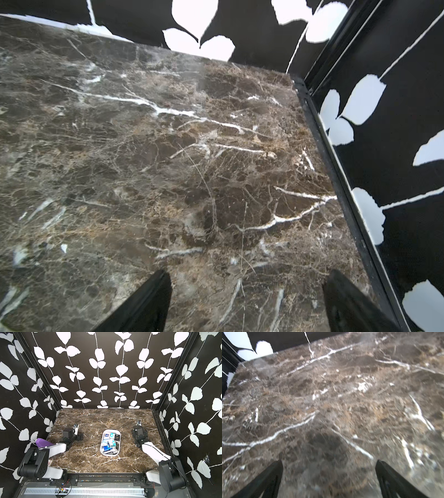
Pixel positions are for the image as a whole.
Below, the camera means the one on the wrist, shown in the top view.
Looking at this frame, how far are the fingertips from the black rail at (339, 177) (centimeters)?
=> about 31.0 cm
